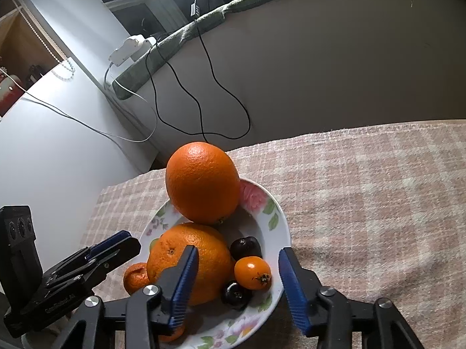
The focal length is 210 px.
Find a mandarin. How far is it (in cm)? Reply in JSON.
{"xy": [136, 277], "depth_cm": 16.7}
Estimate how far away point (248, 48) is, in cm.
37.2
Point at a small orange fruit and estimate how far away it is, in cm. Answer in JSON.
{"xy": [253, 273], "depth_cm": 13.1}
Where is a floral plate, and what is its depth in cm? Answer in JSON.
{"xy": [275, 216], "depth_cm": 16.4}
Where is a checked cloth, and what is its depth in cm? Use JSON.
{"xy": [385, 206], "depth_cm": 14.9}
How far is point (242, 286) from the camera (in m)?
0.138
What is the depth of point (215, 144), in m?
0.628
